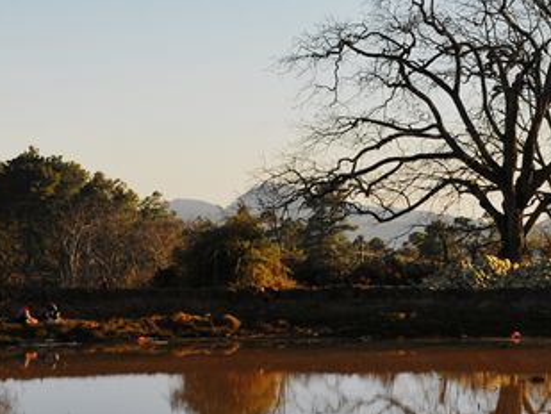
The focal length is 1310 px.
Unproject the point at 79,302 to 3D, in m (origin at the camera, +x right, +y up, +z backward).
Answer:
(-4.58, -2.24, -31.33)

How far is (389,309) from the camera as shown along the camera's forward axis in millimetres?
30523

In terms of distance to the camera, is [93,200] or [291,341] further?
[93,200]

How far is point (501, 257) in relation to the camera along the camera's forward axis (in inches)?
1306

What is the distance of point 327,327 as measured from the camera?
29.8 metres

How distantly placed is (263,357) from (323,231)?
8729 mm

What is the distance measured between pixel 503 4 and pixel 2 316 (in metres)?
14.9

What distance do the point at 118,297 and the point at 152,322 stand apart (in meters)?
2.31

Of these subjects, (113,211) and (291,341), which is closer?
(291,341)

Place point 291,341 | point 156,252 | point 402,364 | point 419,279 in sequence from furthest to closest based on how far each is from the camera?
point 156,252
point 419,279
point 291,341
point 402,364

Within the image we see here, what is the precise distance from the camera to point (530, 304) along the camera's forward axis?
98.1ft

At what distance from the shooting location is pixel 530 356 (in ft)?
81.4

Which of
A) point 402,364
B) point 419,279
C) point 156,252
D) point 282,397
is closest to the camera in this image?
point 282,397

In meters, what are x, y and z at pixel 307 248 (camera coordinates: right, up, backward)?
(1.21, -1.56, -49.03)

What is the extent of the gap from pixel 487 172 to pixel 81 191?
3529 centimetres

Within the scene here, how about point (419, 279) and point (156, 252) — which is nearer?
point (419, 279)

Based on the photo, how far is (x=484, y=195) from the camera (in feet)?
110

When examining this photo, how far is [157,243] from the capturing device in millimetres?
55707

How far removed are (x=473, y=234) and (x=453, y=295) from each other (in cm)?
564

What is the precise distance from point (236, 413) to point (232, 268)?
573 inches

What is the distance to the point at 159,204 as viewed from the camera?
7434 centimetres

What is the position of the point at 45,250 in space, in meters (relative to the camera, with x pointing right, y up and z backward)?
(-10.20, -1.94, -59.50)

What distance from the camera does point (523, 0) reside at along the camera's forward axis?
34276 mm
